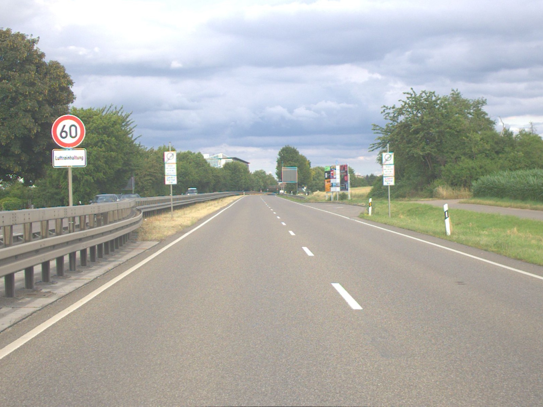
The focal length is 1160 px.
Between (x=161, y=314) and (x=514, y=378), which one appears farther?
(x=161, y=314)

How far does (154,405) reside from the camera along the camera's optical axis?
26.7ft

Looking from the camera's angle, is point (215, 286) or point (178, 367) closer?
point (178, 367)

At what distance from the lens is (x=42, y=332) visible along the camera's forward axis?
12.1 m

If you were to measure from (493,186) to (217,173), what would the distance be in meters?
22.8

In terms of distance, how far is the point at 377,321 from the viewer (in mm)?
13190

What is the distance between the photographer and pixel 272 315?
45.3 ft

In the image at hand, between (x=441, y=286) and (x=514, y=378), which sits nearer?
(x=514, y=378)

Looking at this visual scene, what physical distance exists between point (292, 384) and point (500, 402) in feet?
5.35

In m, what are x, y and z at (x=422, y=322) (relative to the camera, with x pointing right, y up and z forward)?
(1.73, -1.35, 13.27)

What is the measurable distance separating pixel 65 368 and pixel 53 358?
74cm

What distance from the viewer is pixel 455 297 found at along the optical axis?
16158 mm

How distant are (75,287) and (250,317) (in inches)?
194

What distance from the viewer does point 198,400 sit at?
825cm

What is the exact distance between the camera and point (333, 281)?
1894 centimetres

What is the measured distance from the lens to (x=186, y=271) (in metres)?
21.0

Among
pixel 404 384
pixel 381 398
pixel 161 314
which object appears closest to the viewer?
pixel 381 398

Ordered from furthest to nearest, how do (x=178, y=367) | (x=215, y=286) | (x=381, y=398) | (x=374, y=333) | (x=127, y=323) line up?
(x=215, y=286) → (x=127, y=323) → (x=374, y=333) → (x=178, y=367) → (x=381, y=398)

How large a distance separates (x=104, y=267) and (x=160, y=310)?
25.9 ft

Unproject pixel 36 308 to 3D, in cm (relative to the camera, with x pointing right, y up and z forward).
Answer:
(-292, -130, 1446)

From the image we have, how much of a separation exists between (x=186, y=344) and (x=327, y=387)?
2577 mm

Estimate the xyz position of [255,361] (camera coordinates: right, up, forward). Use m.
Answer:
(-0.14, -1.37, 10.18)

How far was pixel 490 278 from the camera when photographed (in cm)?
1952
